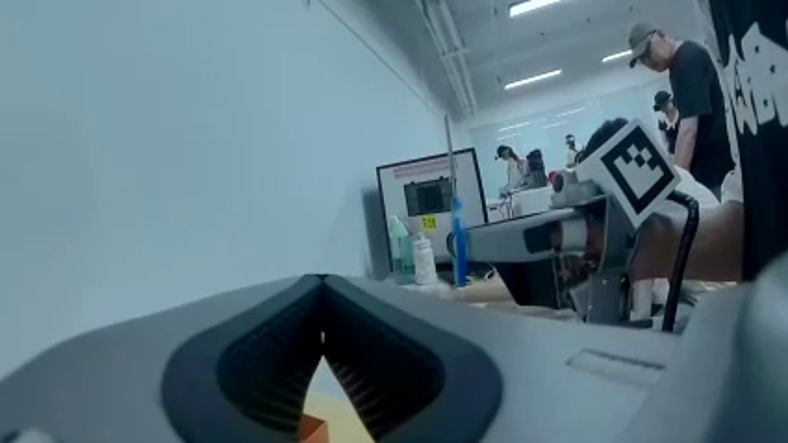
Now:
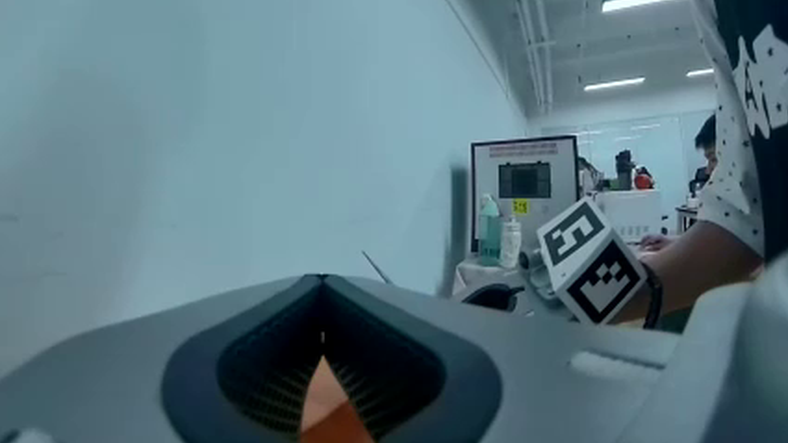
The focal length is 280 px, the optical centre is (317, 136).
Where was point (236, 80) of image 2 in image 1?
[95, 156]
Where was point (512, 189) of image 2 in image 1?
[420, 207]
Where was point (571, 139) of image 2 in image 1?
[471, 151]
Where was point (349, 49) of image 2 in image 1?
[223, 100]
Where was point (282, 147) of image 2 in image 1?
[151, 212]
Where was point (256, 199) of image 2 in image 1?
[128, 265]
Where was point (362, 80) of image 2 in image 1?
[241, 129]
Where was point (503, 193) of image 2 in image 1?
[411, 211]
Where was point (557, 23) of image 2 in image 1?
[468, 31]
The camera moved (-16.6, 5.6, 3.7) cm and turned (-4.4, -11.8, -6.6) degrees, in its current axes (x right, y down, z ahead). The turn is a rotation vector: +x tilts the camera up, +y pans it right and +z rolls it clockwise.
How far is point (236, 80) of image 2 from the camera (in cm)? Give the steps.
Match in image 1: (95, 156)
Lens distortion: too large to triangulate
Estimated depth ≈ 47.1 cm
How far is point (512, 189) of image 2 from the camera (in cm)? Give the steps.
Match in image 1: (420, 207)
Lens distortion: too large to triangulate
Estimated depth ≈ 96.1 cm
